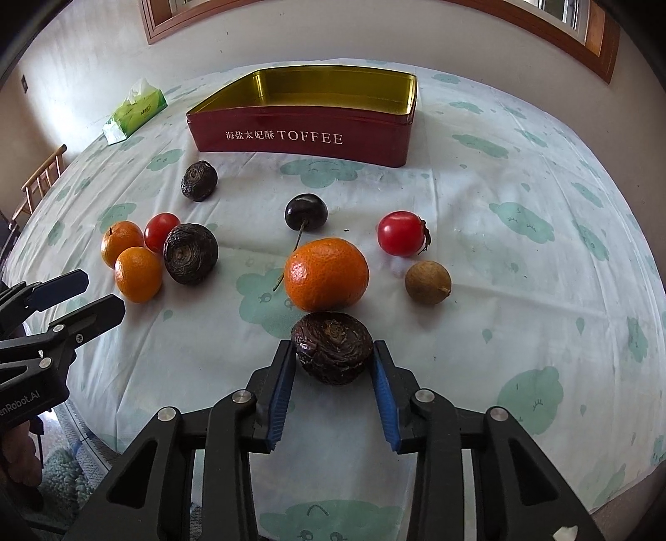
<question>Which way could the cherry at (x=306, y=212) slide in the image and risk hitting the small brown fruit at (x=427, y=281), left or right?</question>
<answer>right</answer>
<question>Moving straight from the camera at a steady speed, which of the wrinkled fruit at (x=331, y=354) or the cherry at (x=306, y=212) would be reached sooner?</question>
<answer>the wrinkled fruit</answer>
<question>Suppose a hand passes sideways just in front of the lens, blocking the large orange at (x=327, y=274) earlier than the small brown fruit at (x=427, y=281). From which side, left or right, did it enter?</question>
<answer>left</answer>
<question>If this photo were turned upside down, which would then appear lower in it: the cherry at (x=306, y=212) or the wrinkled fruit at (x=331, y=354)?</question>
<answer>the cherry</answer>
